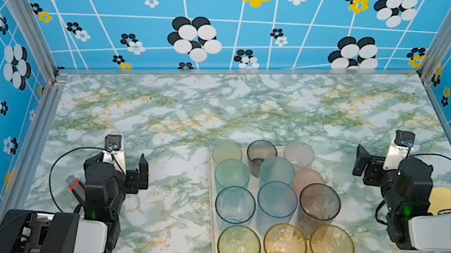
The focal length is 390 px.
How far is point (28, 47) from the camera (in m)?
1.14
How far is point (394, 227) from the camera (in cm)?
72.4
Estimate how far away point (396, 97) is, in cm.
116.7
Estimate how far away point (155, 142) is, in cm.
107.0
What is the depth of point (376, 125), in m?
1.10
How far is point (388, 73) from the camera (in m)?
1.24
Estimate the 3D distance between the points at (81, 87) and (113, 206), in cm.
53.5
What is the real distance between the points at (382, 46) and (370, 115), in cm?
24.4
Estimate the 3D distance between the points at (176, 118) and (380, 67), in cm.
67.5
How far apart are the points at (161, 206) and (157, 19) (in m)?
0.52
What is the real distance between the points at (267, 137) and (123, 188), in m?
0.43
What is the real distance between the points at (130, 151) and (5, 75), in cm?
38.2
